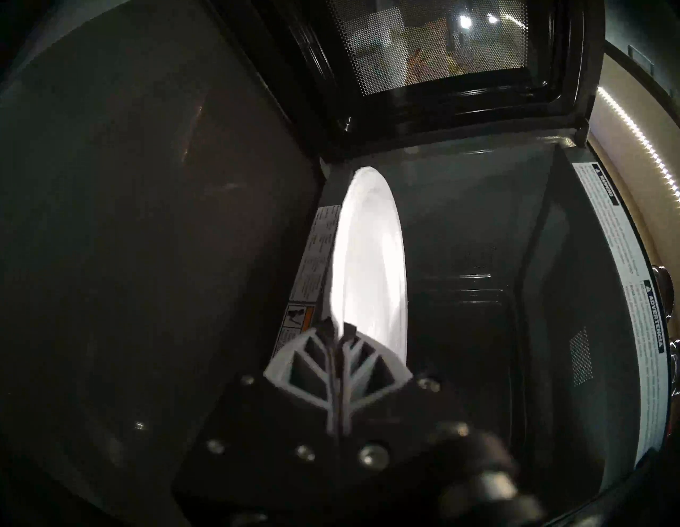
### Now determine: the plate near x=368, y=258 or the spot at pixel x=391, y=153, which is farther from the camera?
Out of the plate near x=368, y=258 and the spot at pixel x=391, y=153, the one further from the camera is the spot at pixel x=391, y=153.

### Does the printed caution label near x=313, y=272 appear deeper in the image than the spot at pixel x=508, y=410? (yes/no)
no

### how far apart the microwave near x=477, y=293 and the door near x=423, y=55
The estimated distance from the door near x=423, y=55 to the microwave near x=477, y=293 is 16.3 in.

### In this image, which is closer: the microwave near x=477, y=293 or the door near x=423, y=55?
The nearer to the camera, of the microwave near x=477, y=293 and the door near x=423, y=55, is the door.

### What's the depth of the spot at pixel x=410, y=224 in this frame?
The range from the camera to the spot at pixel x=410, y=224 is 14.8 in.

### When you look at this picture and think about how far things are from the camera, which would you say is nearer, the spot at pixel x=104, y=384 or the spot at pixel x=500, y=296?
Of the spot at pixel x=500, y=296 and the spot at pixel x=104, y=384, the one nearer the lens is the spot at pixel x=104, y=384.

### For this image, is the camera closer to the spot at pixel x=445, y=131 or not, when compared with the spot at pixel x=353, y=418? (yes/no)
no

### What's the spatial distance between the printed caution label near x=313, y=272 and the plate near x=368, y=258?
Measured in 3D, the distance from the printed caution label near x=313, y=272 to the plate near x=368, y=258 is 2.8 in.

